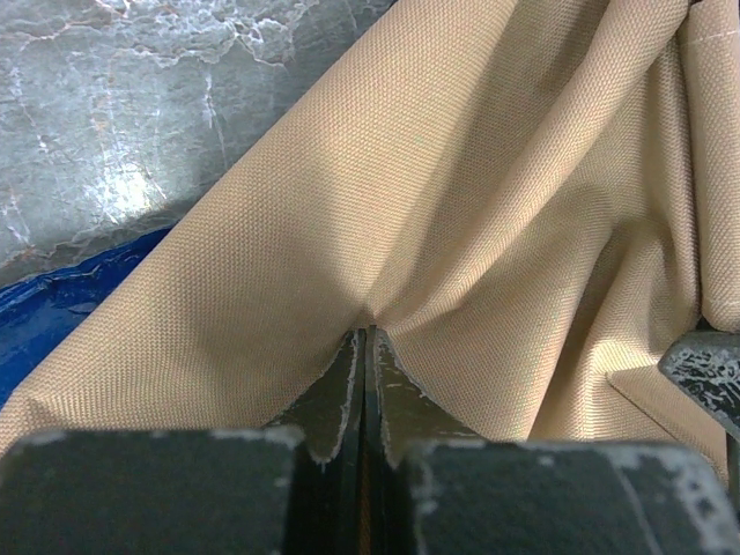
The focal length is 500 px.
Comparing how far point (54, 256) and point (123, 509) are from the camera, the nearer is point (123, 509).
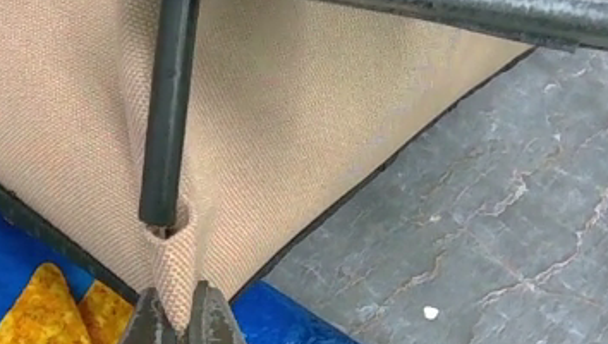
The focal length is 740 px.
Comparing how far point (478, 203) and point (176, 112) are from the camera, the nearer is point (176, 112).
